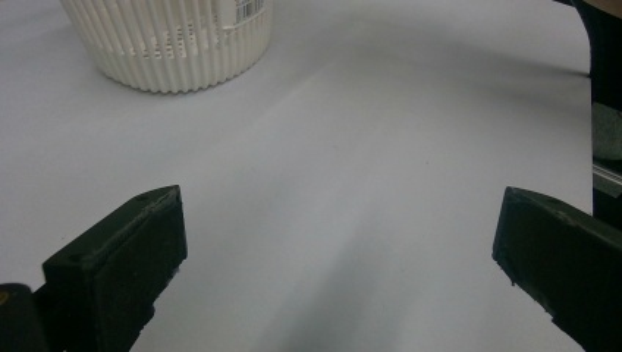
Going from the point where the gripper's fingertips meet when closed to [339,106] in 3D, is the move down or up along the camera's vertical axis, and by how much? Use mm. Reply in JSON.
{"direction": "up", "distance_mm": 64}

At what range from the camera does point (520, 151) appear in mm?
247

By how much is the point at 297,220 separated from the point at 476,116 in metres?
0.185

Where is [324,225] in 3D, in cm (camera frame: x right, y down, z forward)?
(0.8, 2.9, 18.8)

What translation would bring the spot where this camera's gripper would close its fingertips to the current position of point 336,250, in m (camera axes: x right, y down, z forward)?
(0.005, 0.034, 0.065)

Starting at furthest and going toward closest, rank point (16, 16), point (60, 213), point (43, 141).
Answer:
point (16, 16) → point (43, 141) → point (60, 213)

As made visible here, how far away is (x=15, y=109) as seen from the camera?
0.720 ft

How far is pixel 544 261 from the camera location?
3.00 inches

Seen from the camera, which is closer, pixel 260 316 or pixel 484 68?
pixel 260 316

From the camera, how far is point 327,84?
0.275 meters

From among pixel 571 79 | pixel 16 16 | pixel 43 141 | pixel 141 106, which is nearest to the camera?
pixel 43 141

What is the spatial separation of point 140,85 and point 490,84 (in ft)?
1.010

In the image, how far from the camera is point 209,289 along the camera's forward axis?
0.158 metres

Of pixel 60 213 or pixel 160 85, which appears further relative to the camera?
pixel 160 85

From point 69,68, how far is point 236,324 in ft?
0.804

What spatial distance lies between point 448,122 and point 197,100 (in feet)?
0.658

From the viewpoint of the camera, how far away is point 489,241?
19.2cm

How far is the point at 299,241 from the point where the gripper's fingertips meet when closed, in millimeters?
74

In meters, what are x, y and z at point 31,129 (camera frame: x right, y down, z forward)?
(-0.186, -0.031, 0.210)

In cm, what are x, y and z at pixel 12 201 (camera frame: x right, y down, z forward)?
(-16.7, 1.4, 17.7)

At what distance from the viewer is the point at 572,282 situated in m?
0.070

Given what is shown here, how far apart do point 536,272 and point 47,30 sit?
0.387 m

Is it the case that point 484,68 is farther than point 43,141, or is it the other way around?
point 484,68

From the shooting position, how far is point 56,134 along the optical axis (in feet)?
0.688

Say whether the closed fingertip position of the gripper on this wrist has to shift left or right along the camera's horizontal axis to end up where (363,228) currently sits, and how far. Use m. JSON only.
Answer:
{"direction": "right", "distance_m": 0.021}

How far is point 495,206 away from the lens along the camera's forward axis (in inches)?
8.27

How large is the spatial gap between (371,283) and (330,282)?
2.2 cm
